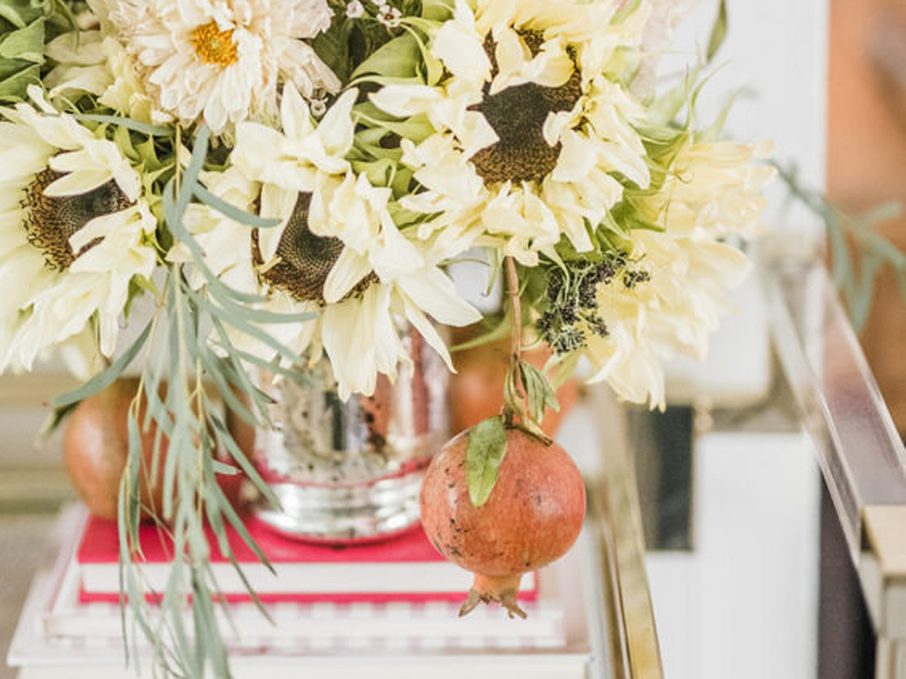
* **the silver mercury glass vase at (352,452) observed depth:** 106.7 cm
* **the eucalyptus sprig at (199,457) observed depth:** 84.9 cm
* **the white book at (306,646) observed depth:** 104.5 cm
* **the flower arrangement at (309,108) observed depth:** 92.4 cm
